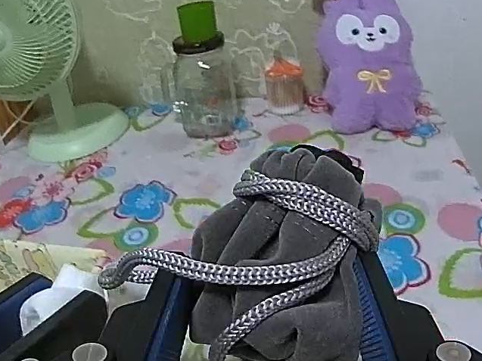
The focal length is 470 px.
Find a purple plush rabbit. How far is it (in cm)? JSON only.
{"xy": [363, 39], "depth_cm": 62.5}
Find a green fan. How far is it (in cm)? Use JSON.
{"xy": [6, 12], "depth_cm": 49.8}
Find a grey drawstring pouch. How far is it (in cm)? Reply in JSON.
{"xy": [309, 340], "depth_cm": 9.8}
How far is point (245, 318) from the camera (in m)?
0.098
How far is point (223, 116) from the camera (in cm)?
65.8
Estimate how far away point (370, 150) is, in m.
0.596
